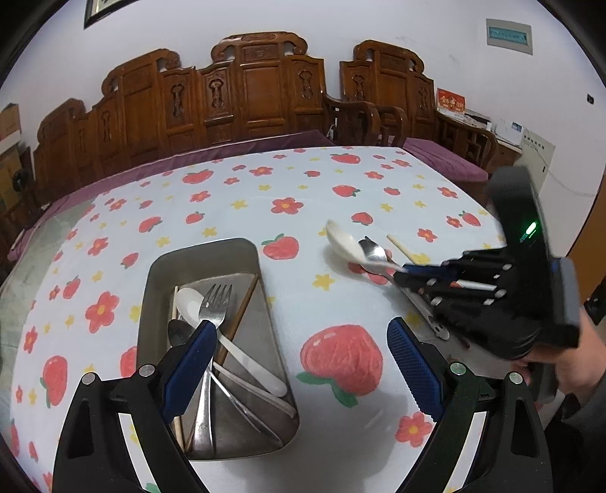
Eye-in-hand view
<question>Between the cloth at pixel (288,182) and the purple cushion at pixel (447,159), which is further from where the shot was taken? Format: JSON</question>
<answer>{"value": "purple cushion"}</answer>
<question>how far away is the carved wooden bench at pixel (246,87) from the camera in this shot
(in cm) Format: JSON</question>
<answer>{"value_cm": 96.7}</answer>
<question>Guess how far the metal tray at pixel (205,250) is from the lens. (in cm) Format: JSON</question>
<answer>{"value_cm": 24.4}</answer>
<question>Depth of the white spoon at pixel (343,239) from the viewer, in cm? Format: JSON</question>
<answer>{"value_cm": 26.4}</answer>
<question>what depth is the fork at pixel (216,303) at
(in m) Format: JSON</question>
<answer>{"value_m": 0.211}</answer>
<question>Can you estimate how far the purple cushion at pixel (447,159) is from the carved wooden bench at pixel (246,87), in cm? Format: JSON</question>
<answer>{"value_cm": 109.2}</answer>
